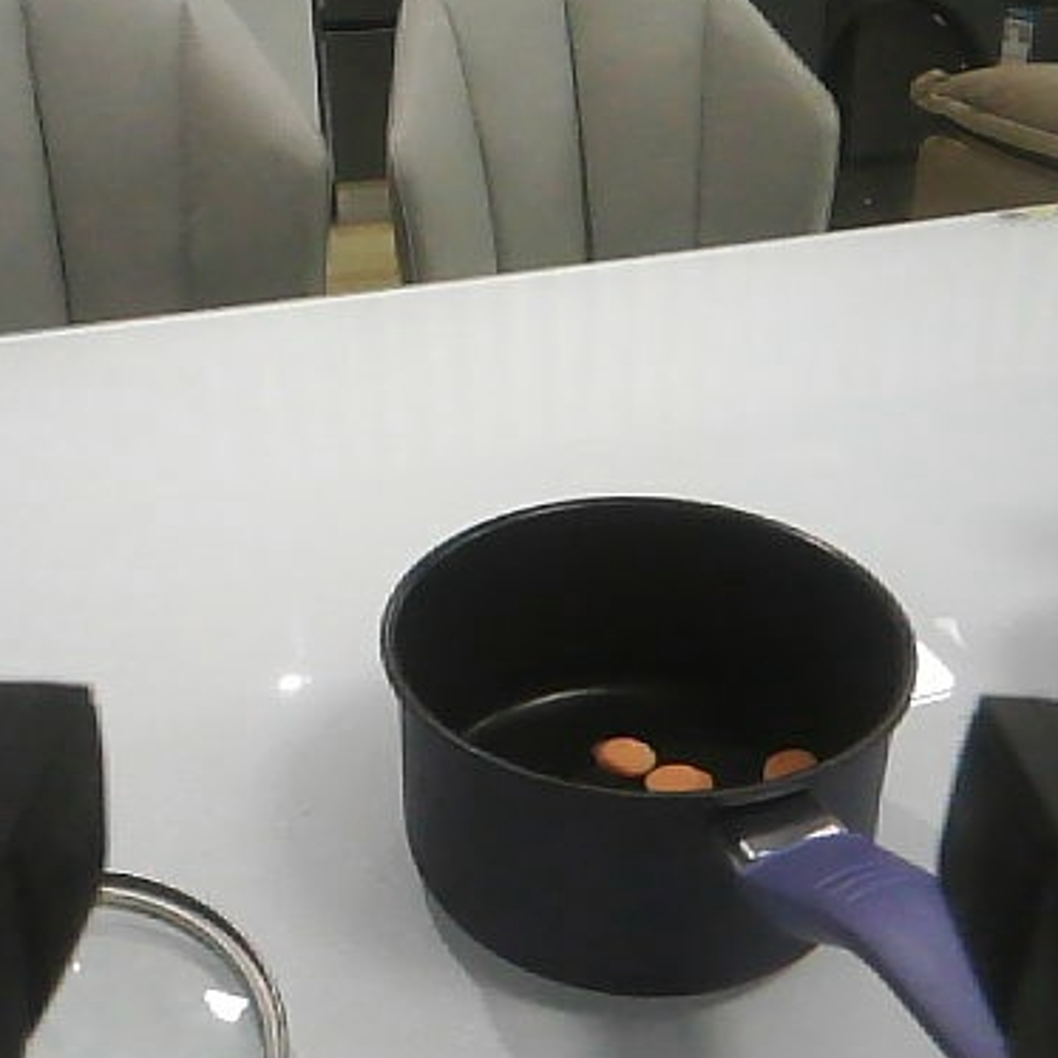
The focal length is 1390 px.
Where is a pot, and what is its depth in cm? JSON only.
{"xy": [699, 631], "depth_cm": 52.6}
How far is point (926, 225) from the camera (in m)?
1.108
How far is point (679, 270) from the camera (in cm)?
101.0
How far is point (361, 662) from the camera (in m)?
0.578
